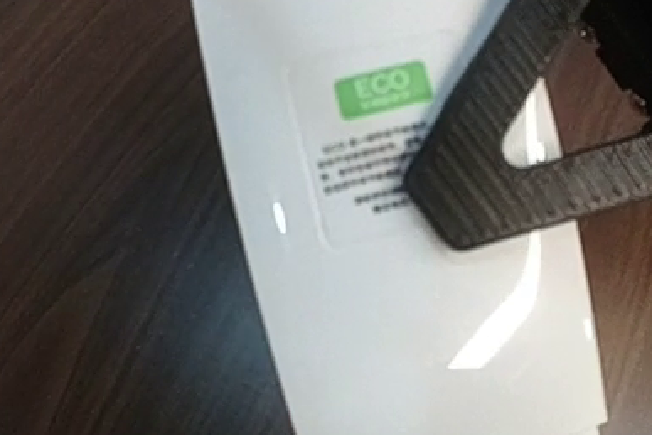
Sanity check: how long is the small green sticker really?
1.4 centimeters
